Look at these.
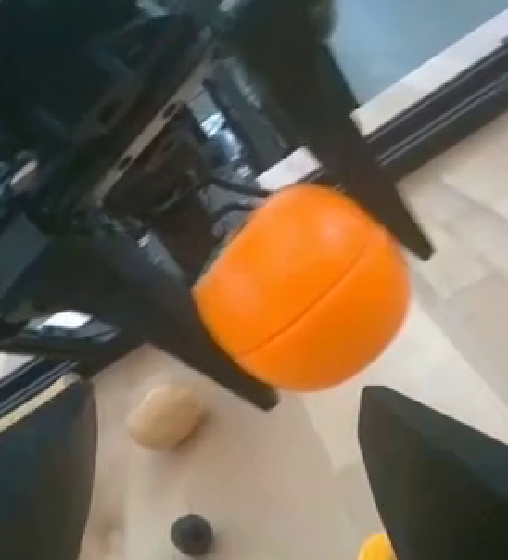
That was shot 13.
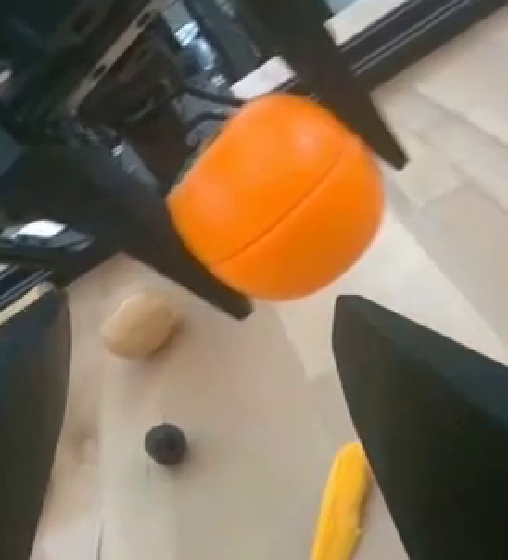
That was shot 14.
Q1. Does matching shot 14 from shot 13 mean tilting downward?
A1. Yes

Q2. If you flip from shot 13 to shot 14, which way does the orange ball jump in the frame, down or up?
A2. Up

